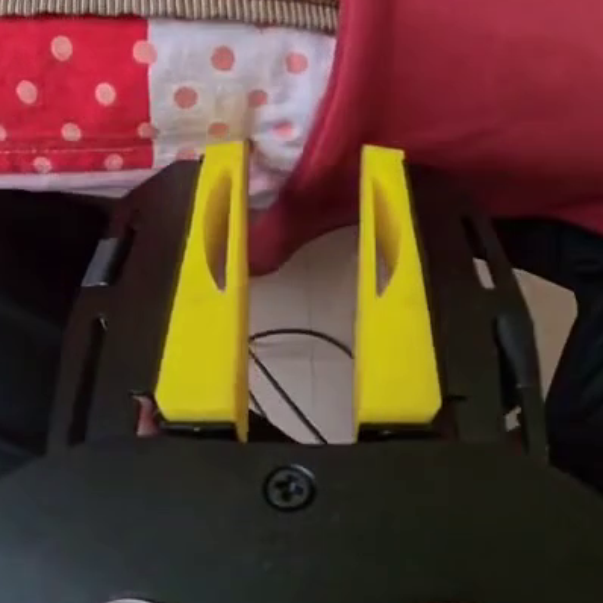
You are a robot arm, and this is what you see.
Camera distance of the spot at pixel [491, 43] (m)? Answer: 0.157 metres
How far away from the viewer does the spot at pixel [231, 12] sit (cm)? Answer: 12.2 centimetres
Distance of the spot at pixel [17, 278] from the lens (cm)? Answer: 17.3 centimetres
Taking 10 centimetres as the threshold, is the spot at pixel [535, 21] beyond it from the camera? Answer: yep
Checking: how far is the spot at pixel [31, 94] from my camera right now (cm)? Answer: 12.3 centimetres
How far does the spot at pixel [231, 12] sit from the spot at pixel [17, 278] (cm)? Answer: 14.9 centimetres
